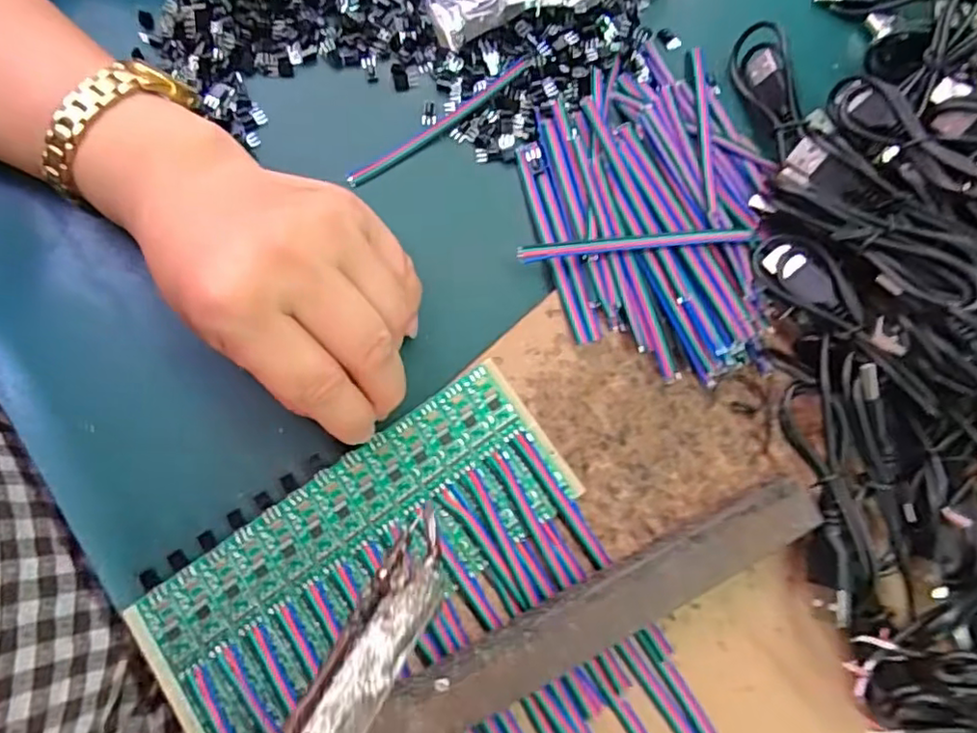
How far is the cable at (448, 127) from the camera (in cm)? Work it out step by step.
Edges: (350, 187), (533, 63)
True size ≈ 10.2 cm
Size in the image = √((533 − 350)² + (187 − 63)²) = 221 px
Focal length ≈ 630 px
Depth = focal length × true size ÷ size in the image = 630 × 10.2 ÷ 221 = 29.1 cm
